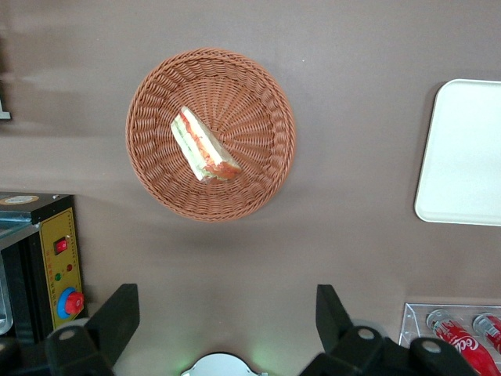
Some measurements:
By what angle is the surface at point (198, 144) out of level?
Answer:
~42 deg
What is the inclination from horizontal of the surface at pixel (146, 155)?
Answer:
~55 deg
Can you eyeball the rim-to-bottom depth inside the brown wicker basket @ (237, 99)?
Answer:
~4.0 cm
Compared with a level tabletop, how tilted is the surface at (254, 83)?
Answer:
~57 deg
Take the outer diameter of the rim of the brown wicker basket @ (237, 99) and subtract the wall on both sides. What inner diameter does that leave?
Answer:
~27.5 cm
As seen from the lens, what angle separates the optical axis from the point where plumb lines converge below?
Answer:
~13 deg
